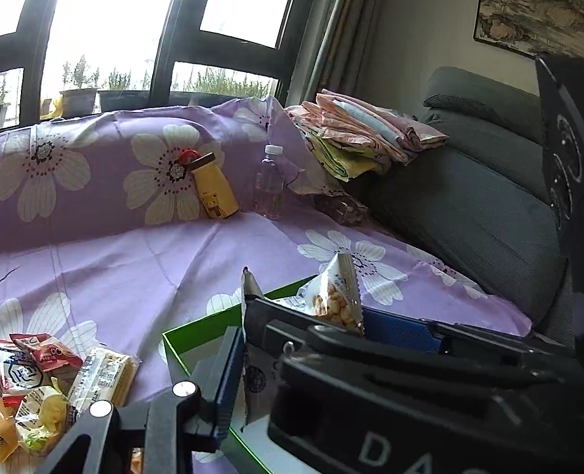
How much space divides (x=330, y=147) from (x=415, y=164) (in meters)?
0.300

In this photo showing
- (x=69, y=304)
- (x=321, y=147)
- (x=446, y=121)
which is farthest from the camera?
(x=446, y=121)

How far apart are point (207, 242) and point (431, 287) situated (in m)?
0.465

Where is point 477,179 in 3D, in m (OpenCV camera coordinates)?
(0.569, -0.190, 0.734)

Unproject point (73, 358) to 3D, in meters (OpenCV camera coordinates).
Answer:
(-0.228, 0.120, 0.212)

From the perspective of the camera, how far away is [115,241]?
16.85 inches

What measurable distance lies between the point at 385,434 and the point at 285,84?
1.630m

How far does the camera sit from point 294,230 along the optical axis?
627 mm

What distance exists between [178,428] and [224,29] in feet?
4.796

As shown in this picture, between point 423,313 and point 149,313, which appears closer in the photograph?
point 149,313

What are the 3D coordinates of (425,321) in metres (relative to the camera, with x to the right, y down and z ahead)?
(0.063, 0.039, 0.120)

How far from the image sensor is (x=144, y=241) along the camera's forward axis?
1.478ft

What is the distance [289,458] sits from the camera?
0.197 metres

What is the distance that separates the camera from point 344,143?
754 mm

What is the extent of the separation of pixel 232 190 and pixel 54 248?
1.300 ft

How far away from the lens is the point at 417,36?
41.41 inches

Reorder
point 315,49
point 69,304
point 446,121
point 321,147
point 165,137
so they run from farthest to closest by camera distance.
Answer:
point 315,49
point 446,121
point 321,147
point 165,137
point 69,304

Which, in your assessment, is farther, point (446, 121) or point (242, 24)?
point (242, 24)

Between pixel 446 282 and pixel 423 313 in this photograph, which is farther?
pixel 446 282

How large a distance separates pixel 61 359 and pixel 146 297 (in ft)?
0.507

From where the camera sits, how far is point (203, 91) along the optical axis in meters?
1.215

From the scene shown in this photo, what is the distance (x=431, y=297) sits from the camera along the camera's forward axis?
0.523 metres

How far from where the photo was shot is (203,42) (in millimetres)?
1016
